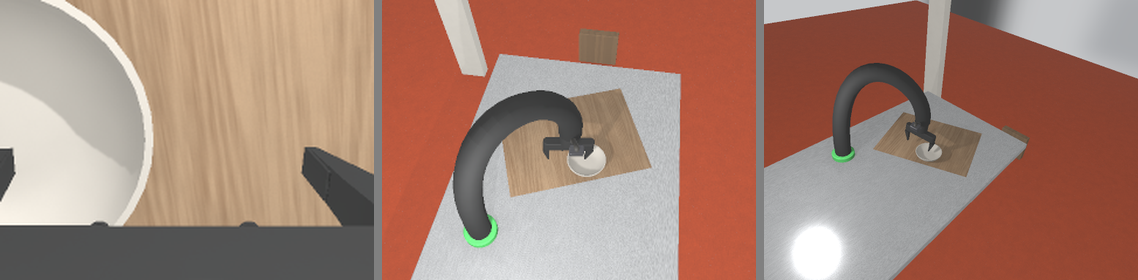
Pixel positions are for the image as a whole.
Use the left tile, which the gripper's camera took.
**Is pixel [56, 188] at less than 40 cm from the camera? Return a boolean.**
true

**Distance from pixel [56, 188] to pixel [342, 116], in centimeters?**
12.7 cm

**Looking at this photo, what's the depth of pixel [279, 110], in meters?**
0.197 m

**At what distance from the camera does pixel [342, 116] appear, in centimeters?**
20.6 cm

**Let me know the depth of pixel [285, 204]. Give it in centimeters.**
21.7 cm

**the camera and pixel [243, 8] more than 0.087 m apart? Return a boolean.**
true

